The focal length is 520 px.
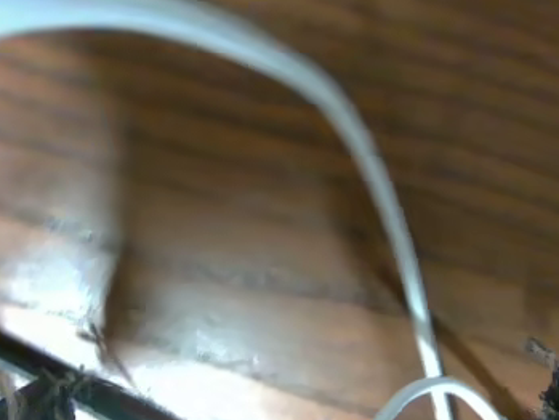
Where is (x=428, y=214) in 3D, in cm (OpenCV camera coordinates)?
(3.2, 0.1, 10.9)

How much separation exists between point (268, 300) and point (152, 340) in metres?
0.027

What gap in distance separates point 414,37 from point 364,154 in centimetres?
2.4

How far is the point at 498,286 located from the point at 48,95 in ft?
0.332

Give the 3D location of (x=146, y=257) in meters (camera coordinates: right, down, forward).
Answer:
(-0.028, 0.010, 0.109)

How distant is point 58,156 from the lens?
104 millimetres

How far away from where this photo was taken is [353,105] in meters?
0.104

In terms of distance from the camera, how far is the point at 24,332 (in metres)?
0.111

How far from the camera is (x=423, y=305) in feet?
0.371

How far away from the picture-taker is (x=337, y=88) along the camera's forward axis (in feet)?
0.338

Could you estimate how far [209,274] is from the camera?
0.361 feet

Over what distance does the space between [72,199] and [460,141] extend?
79mm

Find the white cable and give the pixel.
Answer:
(388, 215)

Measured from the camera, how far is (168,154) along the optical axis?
0.105 meters

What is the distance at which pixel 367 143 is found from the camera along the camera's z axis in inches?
4.16
